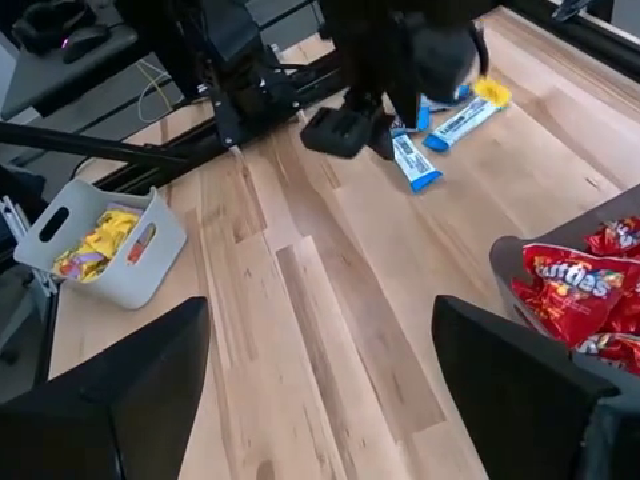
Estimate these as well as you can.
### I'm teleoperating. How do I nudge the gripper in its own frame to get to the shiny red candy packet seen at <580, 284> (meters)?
right: 0.184, down: 0.072, forward: 0.160

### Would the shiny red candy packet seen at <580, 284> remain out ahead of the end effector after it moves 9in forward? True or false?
false

